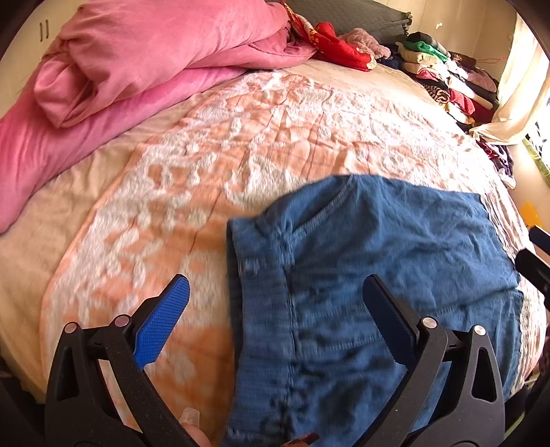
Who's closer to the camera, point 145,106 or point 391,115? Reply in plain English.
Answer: In the comparison between point 145,106 and point 391,115, the closer to the camera is point 145,106.
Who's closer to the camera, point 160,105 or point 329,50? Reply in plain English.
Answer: In the comparison between point 160,105 and point 329,50, the closer to the camera is point 160,105.
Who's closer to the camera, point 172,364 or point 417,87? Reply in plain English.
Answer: In the comparison between point 172,364 and point 417,87, the closer to the camera is point 172,364.
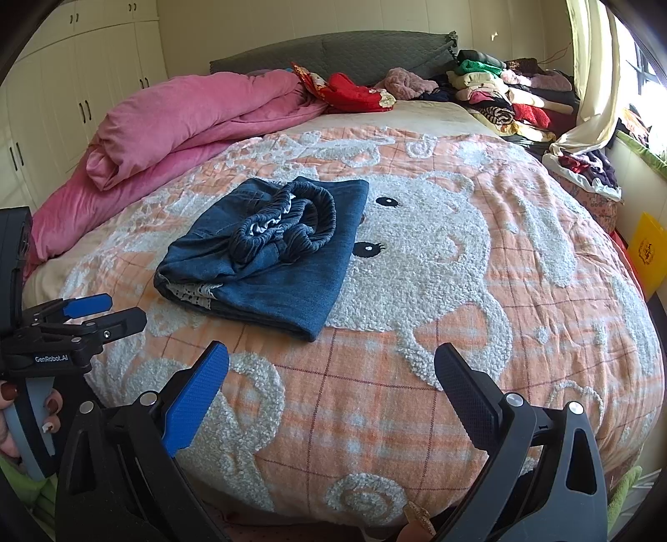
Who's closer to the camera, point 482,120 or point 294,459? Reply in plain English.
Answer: In the comparison between point 482,120 and point 294,459, the closer to the camera is point 294,459.
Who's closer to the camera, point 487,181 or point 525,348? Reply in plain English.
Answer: In the comparison between point 487,181 and point 525,348, the closer to the camera is point 525,348.
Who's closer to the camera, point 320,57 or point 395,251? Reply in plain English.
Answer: In the comparison between point 320,57 and point 395,251, the closer to the camera is point 395,251.
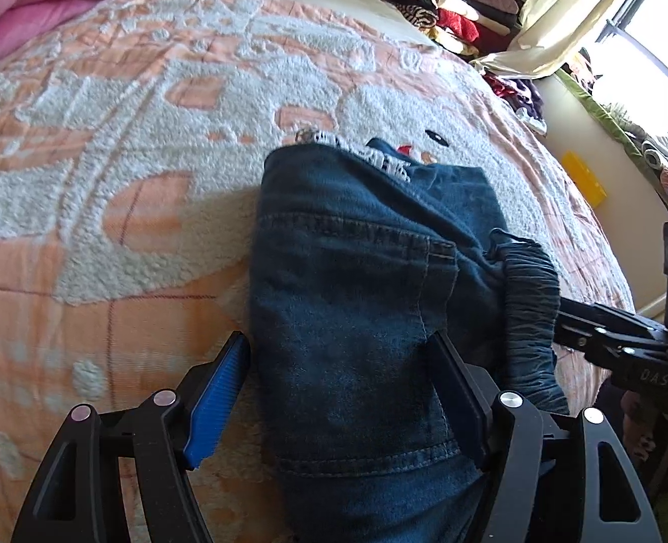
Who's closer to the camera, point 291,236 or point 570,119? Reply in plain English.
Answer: In the comparison between point 291,236 and point 570,119, the closer to the camera is point 291,236.
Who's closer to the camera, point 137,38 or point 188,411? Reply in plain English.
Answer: In the comparison between point 137,38 and point 188,411, the closer to the camera is point 188,411.
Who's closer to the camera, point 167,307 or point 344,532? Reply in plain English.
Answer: In the comparison between point 167,307 and point 344,532, the closer to the camera is point 344,532.
